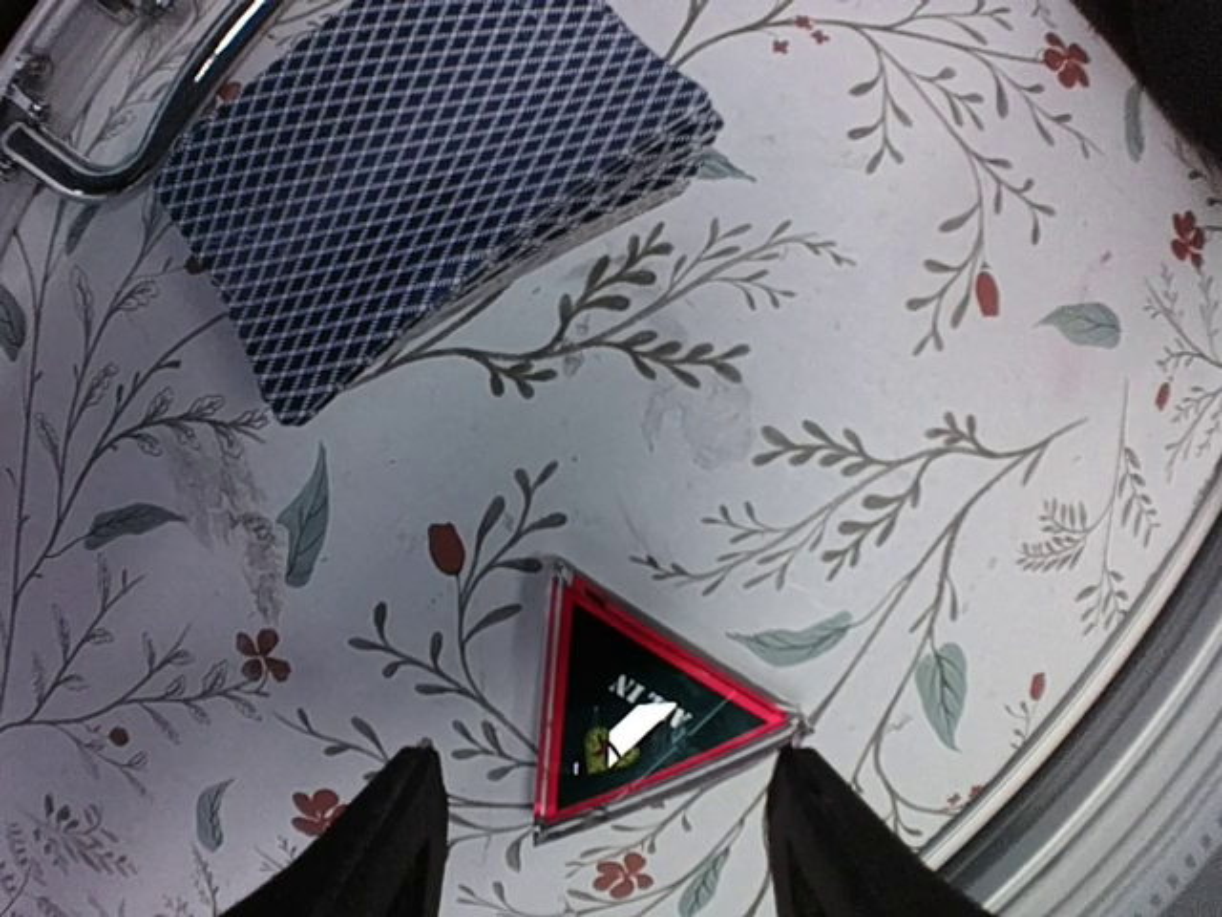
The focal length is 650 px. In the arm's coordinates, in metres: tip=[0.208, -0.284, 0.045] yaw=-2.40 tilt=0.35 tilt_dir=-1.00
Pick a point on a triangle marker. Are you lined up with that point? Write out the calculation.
Triangle marker: at (640, 711)
Spot straight below the gripper: (597, 680)
Gap right in the picture ~ 0.009 m
Gap up in the picture ~ -0.008 m
Picture right, in the arm's axes = (cos(yaw), sin(yaw)) = (cos(-2.40), sin(-2.40)) = (-0.737, -0.675)
Picture up, in the arm's axes = (-sin(yaw), cos(yaw)) = (0.675, -0.737)
Move = gap right * picture right + gap up * picture up = 0.009 * (-0.737, -0.675) + (-0.008) * (0.675, -0.737) = (-0.012, 0.000) m
Target = tip + move = (0.208, -0.284) + (-0.012, 0.000) = (0.196, -0.284) m
Length of the move = sqrt((-0.012)**2 + 0.000**2) = 0.012 m
Lined up (within 0.02 m)? 0.012 < 0.02, so yes
